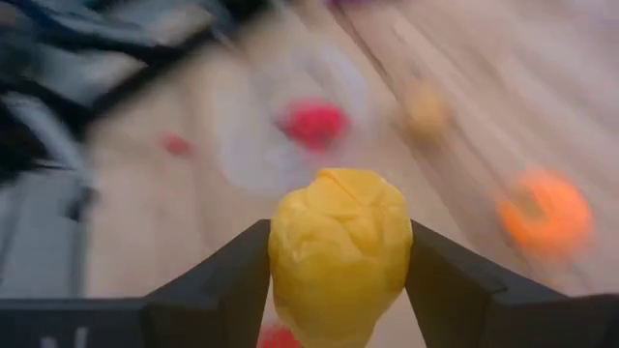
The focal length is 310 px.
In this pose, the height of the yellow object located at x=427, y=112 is 34 millimeters.
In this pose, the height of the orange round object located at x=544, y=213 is 47 millimeters.
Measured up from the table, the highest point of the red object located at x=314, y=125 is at 46 millimeters.
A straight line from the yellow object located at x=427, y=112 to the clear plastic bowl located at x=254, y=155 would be 209 millimeters long.
